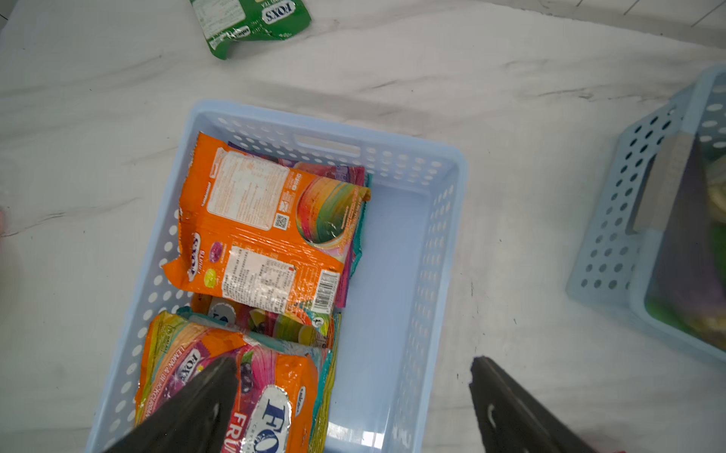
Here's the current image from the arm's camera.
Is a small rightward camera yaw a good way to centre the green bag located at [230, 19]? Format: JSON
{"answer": "no"}
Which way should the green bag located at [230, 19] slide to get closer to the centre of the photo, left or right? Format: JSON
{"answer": "right"}
